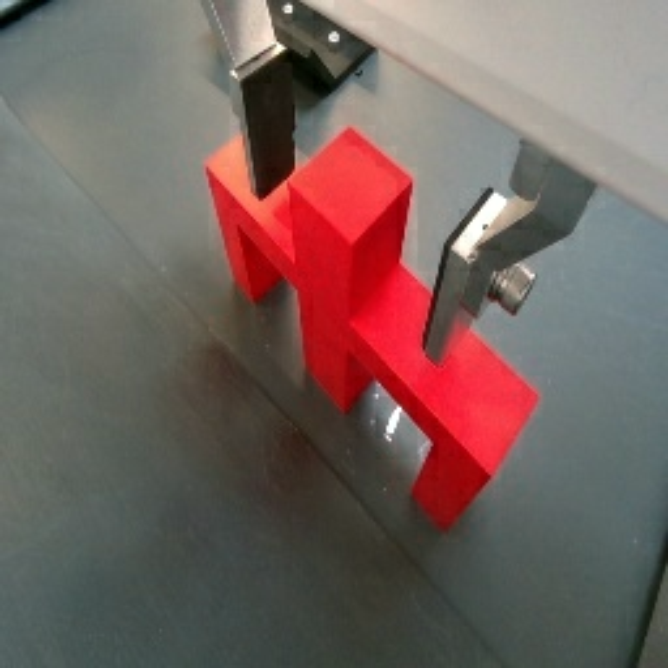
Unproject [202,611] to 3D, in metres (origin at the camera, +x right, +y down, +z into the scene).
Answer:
(-0.054, 0.091, 0.177)

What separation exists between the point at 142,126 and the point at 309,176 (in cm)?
22.1

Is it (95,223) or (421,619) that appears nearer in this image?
(421,619)

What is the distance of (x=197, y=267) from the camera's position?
25.2 cm

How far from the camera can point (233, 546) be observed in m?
0.187

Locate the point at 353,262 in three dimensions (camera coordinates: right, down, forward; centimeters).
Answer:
(0.9, -1.8, 13.5)

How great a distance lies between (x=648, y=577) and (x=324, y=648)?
145mm

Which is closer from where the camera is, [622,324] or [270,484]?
[270,484]

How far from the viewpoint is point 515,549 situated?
0.185m

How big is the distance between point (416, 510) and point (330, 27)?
0.975 feet

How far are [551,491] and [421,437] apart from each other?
0.064m

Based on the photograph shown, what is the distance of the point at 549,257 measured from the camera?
0.824 ft

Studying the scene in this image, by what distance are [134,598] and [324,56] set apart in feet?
1.002

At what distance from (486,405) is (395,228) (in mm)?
58

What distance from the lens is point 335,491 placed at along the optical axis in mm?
196

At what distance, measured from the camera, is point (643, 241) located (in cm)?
25.5

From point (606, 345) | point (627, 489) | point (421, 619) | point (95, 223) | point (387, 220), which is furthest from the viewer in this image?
point (95, 223)

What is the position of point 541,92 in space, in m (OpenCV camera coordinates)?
(0.033, -0.028, 0.063)

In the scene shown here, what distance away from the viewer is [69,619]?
0.176 m

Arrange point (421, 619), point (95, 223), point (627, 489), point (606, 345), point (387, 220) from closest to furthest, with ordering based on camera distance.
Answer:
1. point (387, 220)
2. point (421, 619)
3. point (627, 489)
4. point (606, 345)
5. point (95, 223)

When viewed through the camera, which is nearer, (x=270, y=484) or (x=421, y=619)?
(x=421, y=619)

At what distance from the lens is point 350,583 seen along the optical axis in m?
0.180

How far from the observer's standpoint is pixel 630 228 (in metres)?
0.259
